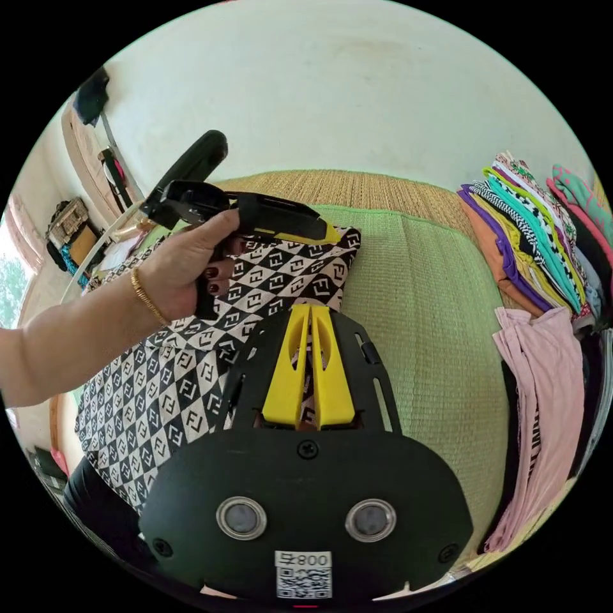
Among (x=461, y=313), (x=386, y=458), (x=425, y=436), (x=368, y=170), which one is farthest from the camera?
(x=368, y=170)

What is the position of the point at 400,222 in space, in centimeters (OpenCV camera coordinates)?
(23.2, -22.6, 37.9)

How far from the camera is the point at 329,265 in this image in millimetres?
295

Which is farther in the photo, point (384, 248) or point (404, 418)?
point (384, 248)

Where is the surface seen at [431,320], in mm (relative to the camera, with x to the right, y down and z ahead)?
(205, 13, 256)

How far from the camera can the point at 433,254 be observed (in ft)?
1.07

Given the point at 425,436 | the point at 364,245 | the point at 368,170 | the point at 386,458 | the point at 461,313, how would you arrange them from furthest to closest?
1. the point at 368,170
2. the point at 364,245
3. the point at 461,313
4. the point at 425,436
5. the point at 386,458

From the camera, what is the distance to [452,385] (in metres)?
0.20

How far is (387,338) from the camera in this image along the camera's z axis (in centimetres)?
25.3

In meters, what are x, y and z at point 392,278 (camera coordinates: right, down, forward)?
(0.155, -0.063, 0.303)

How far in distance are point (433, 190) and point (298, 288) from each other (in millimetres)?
694

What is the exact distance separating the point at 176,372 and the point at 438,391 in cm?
41.6

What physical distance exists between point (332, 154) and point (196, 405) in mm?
873

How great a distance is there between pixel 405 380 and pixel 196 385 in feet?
1.03

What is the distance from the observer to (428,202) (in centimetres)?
44.7

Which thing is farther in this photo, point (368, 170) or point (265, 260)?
point (368, 170)

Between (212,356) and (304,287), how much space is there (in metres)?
0.18

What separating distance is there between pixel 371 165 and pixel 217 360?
819mm

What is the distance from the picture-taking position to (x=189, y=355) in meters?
0.26

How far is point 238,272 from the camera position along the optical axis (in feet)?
1.10

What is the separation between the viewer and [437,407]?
0.19m

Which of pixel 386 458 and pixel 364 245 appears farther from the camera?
pixel 364 245

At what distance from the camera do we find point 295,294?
0.28m
